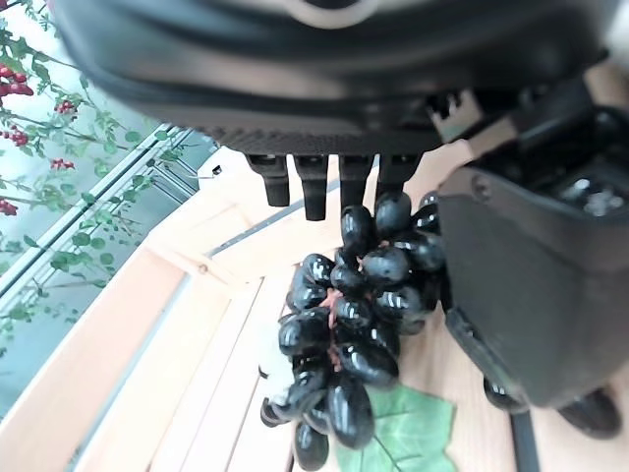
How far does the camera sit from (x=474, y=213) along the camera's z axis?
0.215ft

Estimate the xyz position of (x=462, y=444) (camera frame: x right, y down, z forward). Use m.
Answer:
(0.065, 0.100, 0.149)

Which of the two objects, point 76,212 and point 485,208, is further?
point 76,212

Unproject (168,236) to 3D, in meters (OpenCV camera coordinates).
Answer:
(-0.184, -0.008, 0.337)

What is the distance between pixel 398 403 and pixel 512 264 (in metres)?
0.150

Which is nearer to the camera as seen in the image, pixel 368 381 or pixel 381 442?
pixel 368 381

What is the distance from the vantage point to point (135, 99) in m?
0.058

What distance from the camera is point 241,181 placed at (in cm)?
26.2

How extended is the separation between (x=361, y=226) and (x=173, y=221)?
257 mm

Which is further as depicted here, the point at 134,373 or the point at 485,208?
the point at 134,373

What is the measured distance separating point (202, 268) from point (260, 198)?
5.85 inches

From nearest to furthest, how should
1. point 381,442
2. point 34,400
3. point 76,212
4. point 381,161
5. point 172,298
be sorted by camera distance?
point 381,161
point 381,442
point 34,400
point 172,298
point 76,212

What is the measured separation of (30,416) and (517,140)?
38.1cm

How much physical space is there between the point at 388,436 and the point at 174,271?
0.957ft

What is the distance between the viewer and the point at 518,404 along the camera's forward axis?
0.418 ft

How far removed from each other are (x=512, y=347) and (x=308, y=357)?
0.084 metres

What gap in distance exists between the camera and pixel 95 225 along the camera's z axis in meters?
0.800

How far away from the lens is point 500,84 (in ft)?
0.180

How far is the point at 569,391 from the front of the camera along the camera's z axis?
7.0cm

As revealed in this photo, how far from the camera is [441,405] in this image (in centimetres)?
16.6

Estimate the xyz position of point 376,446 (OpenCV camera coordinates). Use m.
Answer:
(0.026, 0.118, 0.174)

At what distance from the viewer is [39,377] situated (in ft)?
0.843

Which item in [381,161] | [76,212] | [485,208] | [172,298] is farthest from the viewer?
[76,212]
